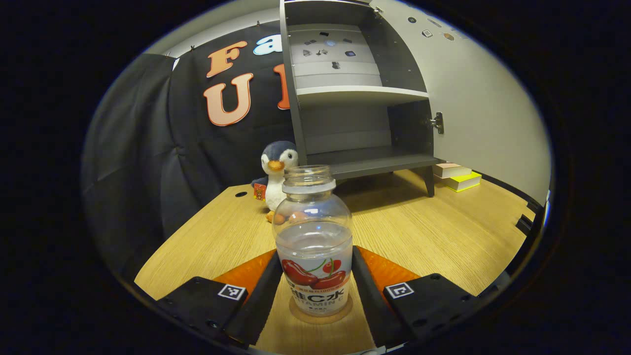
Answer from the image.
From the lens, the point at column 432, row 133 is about 314 mm away.
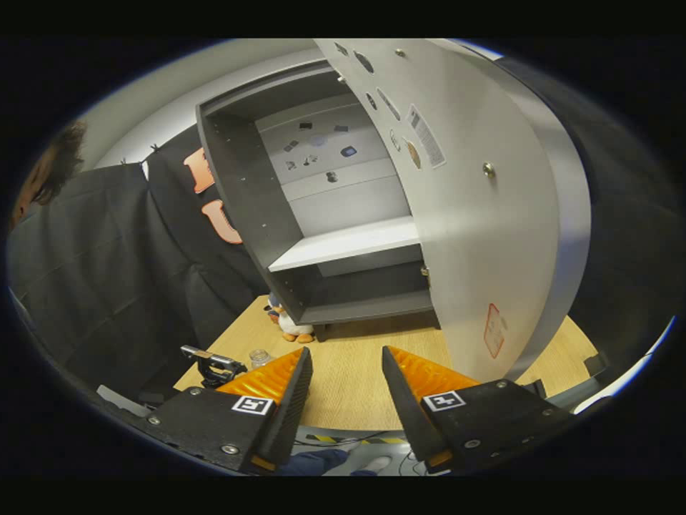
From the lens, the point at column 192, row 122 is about 903 mm away.
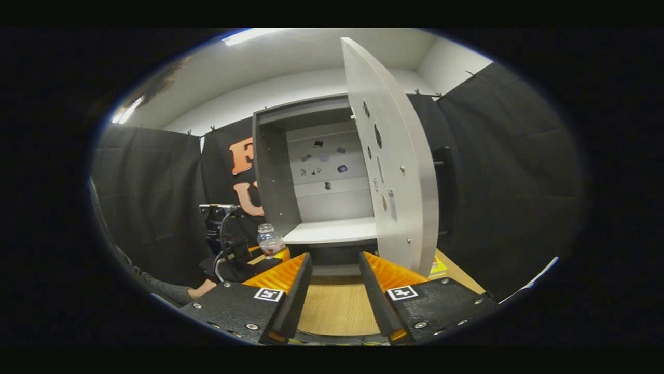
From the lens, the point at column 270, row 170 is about 645 mm away.
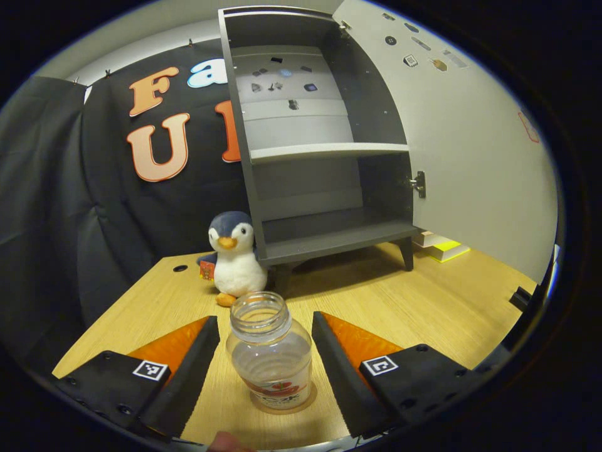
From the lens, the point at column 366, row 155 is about 492 mm away.
